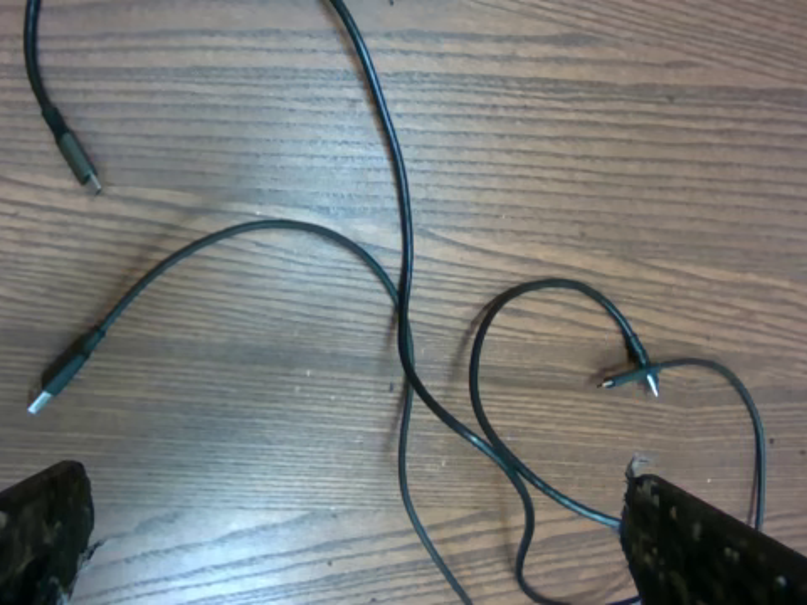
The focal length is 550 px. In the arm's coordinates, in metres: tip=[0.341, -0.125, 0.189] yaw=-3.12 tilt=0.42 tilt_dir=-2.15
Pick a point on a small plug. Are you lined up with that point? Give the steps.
Small plug: at (66, 367)
Where the gripper would land: (270, 326)
Gap right in the picture ≈ -0.095 m
Gap up in the picture ≈ -0.016 m
Picture right, in the arm's axes = (cos(yaw), sin(yaw)) = (cos(-3.12), sin(-3.12)) = (-1.000, -0.022)
Picture up, in the arm's axes = (-sin(yaw), cos(yaw)) = (0.022, -1.000)
Move = gap right * picture right + gap up * picture up = -0.095 * (-1.000, -0.022) + (-0.016) * (0.022, -1.000) = (0.095, 0.018) m
Target = tip + move = (0.341, -0.125) + (0.095, 0.018) = (0.436, -0.107) m
Length of the move = sqrt(0.095^2 + 0.018^2) = 0.097 m
Lined up (within 0.02 m)? 0.097 >= 0.02, so no
